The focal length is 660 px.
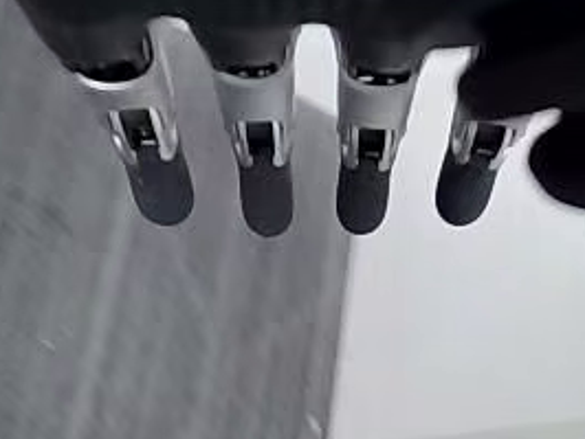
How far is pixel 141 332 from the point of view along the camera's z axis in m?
0.650

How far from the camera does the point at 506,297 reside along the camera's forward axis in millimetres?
535

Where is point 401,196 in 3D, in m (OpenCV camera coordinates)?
(0.125, -0.027, 0.752)

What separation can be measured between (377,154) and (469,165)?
0.94 inches

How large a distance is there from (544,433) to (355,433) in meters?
0.264

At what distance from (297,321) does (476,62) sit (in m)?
0.670

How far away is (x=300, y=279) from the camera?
2.469 feet

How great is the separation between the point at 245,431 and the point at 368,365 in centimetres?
14.6

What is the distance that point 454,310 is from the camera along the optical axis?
0.592m

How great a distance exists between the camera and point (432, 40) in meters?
0.078

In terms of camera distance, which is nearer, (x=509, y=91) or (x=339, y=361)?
(x=509, y=91)

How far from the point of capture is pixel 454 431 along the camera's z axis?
53.4 centimetres

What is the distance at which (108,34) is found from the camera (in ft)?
0.312

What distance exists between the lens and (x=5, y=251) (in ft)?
2.020

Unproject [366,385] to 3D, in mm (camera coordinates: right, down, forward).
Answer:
(78, 175, 683)

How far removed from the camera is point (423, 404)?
1.919 feet

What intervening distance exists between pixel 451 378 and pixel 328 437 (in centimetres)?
20.8

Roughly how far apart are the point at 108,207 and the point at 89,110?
0.316ft

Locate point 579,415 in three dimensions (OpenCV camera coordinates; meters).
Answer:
(0.199, 0.135, 0.426)
